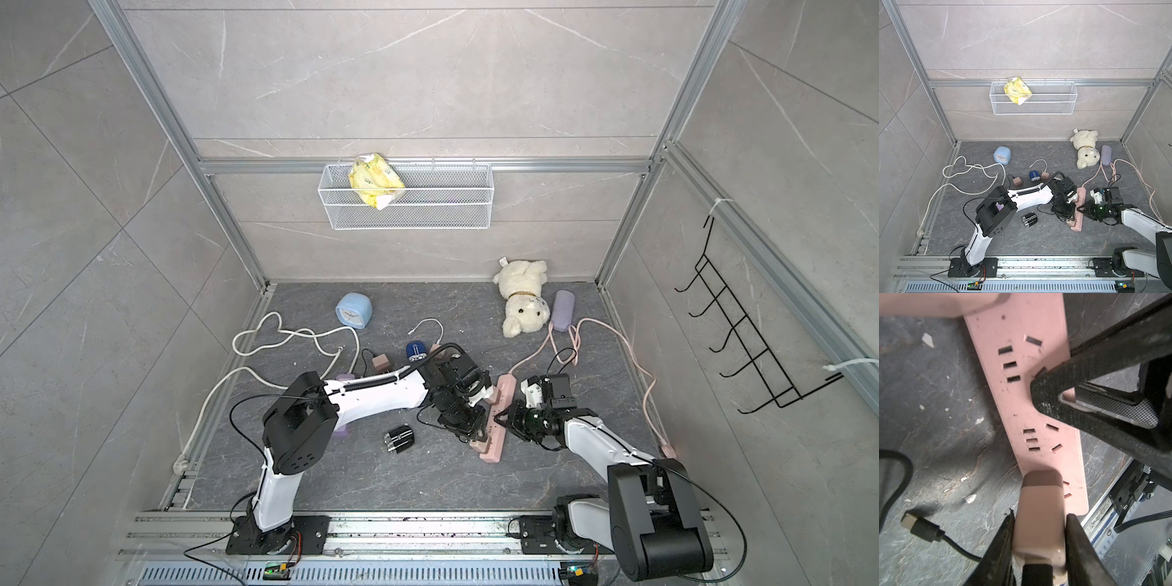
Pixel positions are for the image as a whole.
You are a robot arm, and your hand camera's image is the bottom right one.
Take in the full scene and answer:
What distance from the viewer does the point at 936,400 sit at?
0.311 feet

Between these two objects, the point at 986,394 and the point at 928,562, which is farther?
the point at 928,562

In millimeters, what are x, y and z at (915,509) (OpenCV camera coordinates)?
(-68, 41, 110)

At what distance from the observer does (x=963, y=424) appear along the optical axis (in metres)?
0.106

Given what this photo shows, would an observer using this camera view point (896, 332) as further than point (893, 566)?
No

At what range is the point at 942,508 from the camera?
118 millimetres

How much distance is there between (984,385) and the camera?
104mm

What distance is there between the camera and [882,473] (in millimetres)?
95

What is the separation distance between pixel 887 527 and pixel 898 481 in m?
0.028

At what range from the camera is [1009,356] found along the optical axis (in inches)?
3.04

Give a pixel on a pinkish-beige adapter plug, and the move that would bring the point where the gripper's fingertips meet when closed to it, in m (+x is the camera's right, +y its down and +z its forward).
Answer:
(1041, 508), offset (0.000, -0.011, -0.006)

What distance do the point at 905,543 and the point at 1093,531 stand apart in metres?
0.232

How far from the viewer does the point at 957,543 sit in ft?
0.439

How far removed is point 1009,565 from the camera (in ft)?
0.281

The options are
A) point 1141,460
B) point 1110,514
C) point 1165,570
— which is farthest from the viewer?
point 1165,570

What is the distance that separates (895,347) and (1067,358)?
80 mm

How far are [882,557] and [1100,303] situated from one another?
0.742 feet

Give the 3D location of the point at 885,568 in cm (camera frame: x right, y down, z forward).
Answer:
(-8.6, 7.5, 11.4)
